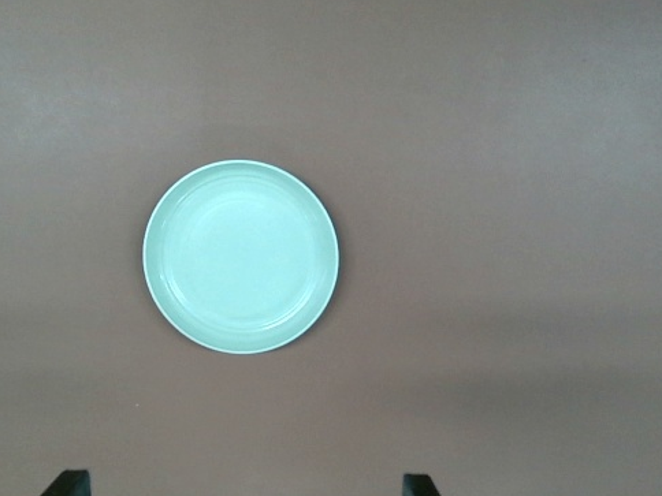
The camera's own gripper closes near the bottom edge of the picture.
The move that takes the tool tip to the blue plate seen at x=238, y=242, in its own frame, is 3.5 centimeters to the left, 6.7 centimeters up and 40.1 centimeters forward.
